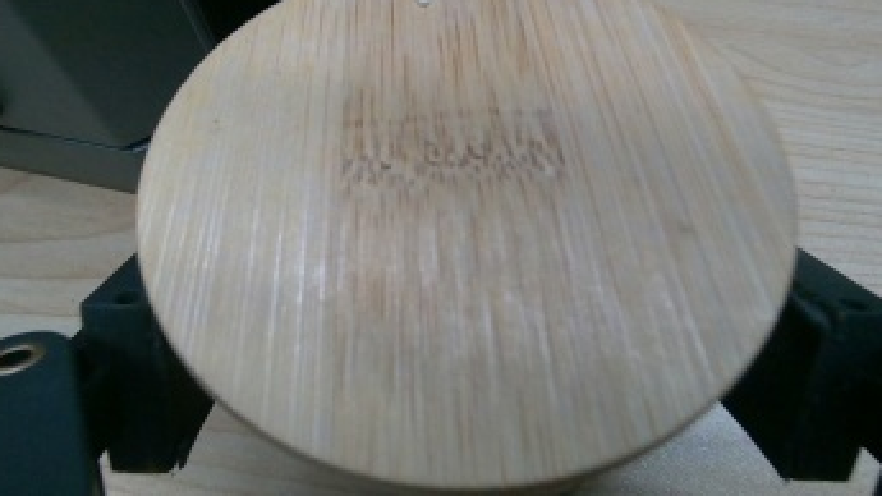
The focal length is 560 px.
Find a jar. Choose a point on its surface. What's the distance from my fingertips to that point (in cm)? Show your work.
Where the fingertips would meet: pixel (449, 221), depth ≈ 11.2 cm
Jar: pixel (466, 223), depth ≈ 5.1 cm
Forward = object depth - fingertip depth = 5.1 - 11.2 = -6.1 cm
Right of the fingertips ≈ -0.3 cm
Down from the fingertips ≈ -0.3 cm
Total distance = √(forward² + right² + down²) = √((-6.1)² + (-0.3)² + (-0.3)²) = 6.1 cm
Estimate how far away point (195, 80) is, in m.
0.061
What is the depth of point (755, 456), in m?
0.116
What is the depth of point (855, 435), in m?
0.067
